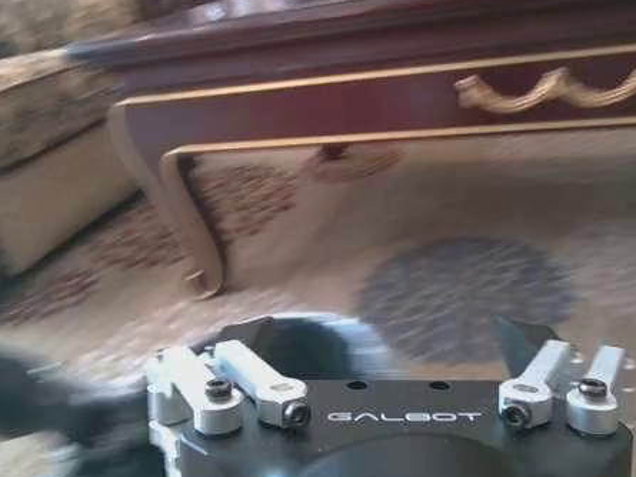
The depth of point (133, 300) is 118 cm.
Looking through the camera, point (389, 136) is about 80 cm away.
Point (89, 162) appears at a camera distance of 146 cm.
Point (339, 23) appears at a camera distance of 71 cm.
